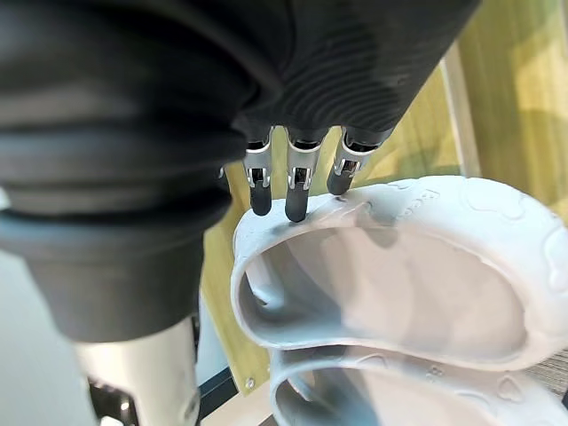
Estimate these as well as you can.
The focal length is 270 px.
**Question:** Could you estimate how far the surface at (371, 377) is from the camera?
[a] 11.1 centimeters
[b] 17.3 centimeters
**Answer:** b

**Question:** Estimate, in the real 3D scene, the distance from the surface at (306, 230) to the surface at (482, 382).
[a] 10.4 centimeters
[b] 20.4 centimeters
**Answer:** a

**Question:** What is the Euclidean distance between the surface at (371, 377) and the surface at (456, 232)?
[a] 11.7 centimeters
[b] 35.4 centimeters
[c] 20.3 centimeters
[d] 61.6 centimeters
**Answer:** a

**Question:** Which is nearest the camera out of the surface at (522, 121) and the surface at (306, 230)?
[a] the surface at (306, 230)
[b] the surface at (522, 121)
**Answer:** a

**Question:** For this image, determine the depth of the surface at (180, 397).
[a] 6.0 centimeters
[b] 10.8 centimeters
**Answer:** a

